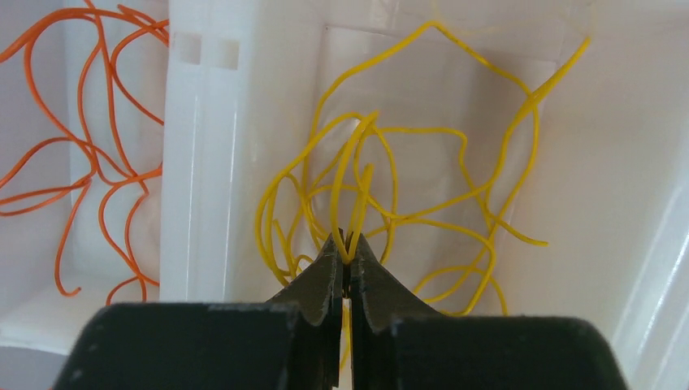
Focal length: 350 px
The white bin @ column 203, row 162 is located three inches from the end effector's fingertips.
